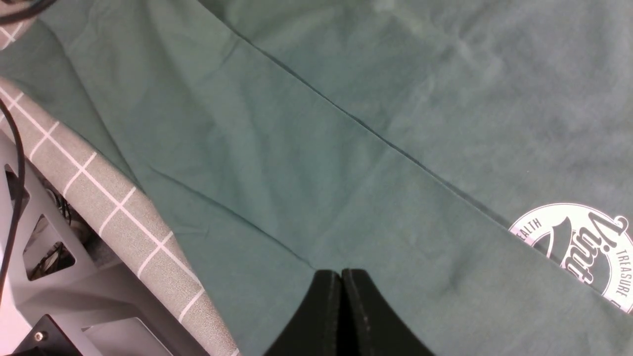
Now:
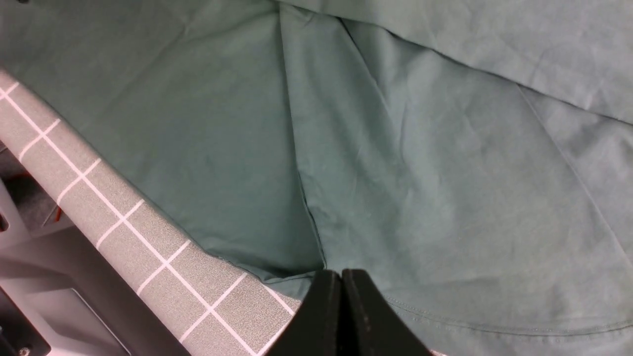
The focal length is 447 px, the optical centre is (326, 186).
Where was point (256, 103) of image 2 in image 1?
[280, 112]
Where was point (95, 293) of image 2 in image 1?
[160, 321]
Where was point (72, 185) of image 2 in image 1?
[112, 215]
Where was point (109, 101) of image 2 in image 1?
[139, 129]
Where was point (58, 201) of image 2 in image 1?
[100, 233]
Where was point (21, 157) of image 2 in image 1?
[64, 193]
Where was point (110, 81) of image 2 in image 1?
[138, 109]
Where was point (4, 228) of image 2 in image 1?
[71, 263]
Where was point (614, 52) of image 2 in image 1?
out of view
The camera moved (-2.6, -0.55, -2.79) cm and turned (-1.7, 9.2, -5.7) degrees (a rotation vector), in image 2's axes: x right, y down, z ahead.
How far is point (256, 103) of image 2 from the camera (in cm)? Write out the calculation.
In image 1: (280, 112)
Lens distortion: small
Without the rotation = (280, 112) rotated by (1.7, -9.2, 5.7) degrees = (214, 88)
Shift in x = 214 − 256 = -42 px
Pixels from centre = 214 − 326 = -112 px
Depth = (focal length × move right − pixels from centre × move ahead) ÷ shift = (447 × (-2.6) − (-112) × (-2.79)) ÷ (-42) = (-1162.2 − 312.48) ÷ (-42) = -1474.68 ÷ (-42) = 35.1 cm
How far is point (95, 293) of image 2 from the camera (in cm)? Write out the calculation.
In image 1: (160, 321)
Lens distortion: small
Without the rotation = (160, 321) rotated by (1.7, -9.2, 5.7) degrees = (61, 295)
Shift in x = 61 − 95 = -34 px
Pixels from centre = 61 − 326 = -265 px
Depth = (focal length × move right − pixels from centre × move ahead) ÷ shift = (447 × (-2.6) − (-265) × (-2.79)) ÷ (-34) = (-1162.2 − 739.35) ÷ (-34) = -1901.55 ÷ (-34) = 55.9 cm
